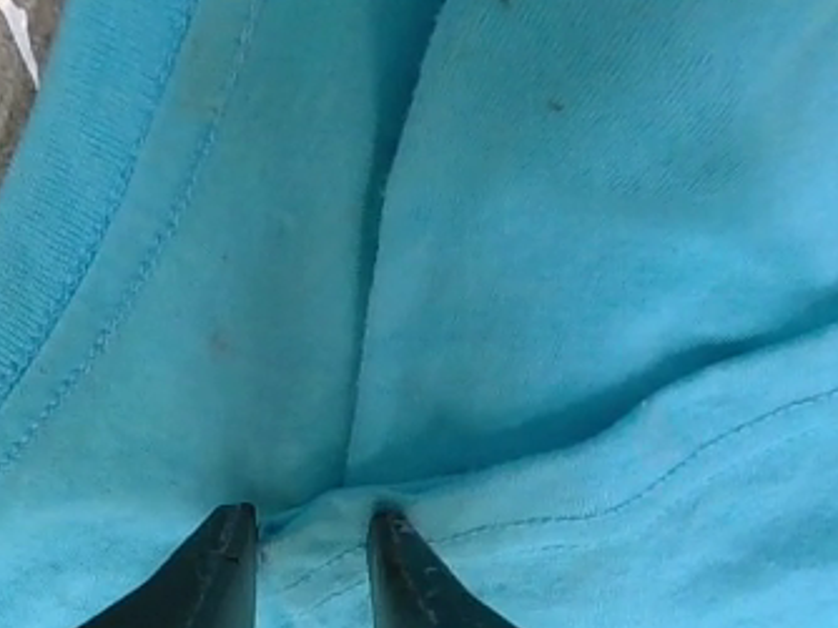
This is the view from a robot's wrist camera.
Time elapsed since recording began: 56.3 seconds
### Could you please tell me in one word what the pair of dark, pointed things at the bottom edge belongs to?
Gripper

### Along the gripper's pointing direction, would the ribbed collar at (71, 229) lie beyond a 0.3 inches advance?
Yep.

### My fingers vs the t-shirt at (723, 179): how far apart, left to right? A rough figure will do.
The arm's lateral step to align the jaws with the t-shirt at (723, 179) is 2 inches right.

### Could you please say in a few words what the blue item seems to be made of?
Soft knitted fabric, perhaps cotton

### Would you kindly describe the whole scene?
This is a close-up of bright blue clothing lying in folds, with a ribbed band along the left side and lines of stitching. Two dark gripper fingers reach in from the bottom edge, and a small patch of a rough, brownish surface shows in the top left corner.

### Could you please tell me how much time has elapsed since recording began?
56.3 seconds have elapsed since recording began.

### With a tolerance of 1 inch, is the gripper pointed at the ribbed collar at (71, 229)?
Nope.

